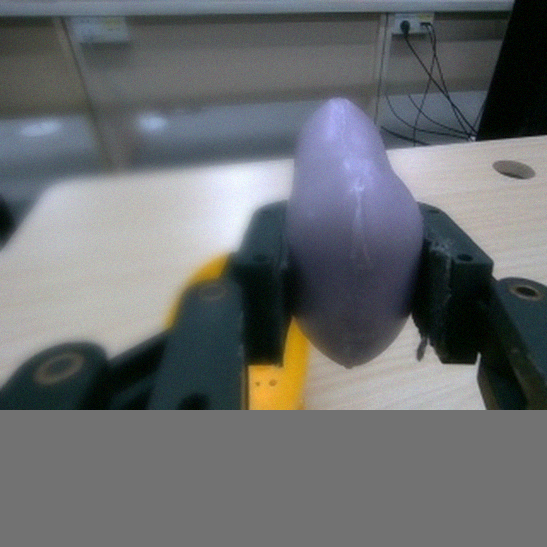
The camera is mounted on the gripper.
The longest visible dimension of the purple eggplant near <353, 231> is 70 mm.
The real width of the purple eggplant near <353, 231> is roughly 30 mm.
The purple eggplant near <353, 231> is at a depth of 73 mm.
